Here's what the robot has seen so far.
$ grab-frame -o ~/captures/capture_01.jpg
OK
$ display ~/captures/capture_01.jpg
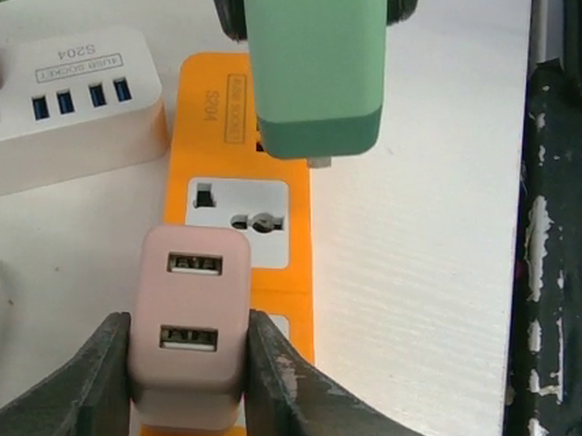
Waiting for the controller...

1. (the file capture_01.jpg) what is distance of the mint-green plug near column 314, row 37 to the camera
Around 111 millimetres.
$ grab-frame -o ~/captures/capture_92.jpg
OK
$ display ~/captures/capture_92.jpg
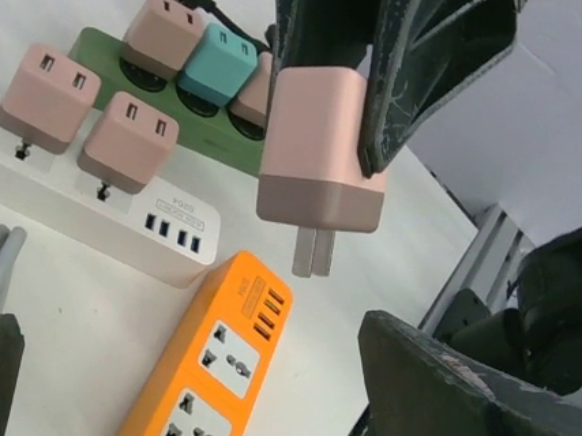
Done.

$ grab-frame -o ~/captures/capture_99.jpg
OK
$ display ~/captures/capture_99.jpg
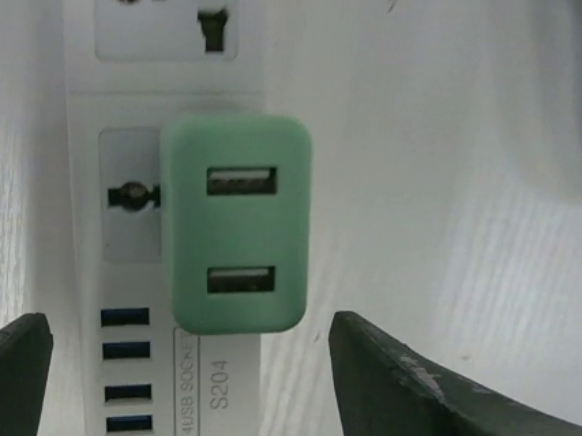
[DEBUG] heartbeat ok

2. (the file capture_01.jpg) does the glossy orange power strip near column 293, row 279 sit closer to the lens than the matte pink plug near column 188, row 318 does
nope
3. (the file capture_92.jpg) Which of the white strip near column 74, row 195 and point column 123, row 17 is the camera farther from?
My answer is point column 123, row 17.
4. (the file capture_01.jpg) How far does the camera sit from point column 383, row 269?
226 millimetres, roughly.
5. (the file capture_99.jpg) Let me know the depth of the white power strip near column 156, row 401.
It's roughly 154 millimetres from the lens.
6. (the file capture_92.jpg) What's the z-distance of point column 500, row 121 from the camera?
That's 727 millimetres.
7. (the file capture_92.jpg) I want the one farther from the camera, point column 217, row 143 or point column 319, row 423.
Point column 217, row 143 is further away.
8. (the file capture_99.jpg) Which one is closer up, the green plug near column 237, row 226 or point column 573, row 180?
The green plug near column 237, row 226 sits closer.
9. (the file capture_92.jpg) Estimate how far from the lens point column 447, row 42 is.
It's 205 millimetres away.
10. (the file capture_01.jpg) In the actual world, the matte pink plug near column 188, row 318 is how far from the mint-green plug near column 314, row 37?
I'd say 61 millimetres.
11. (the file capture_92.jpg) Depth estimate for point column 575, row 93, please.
Its depth is about 685 millimetres.
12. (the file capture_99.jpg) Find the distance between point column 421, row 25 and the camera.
Somewhere near 186 millimetres.
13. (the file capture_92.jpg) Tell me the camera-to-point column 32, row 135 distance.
It's 305 millimetres away.
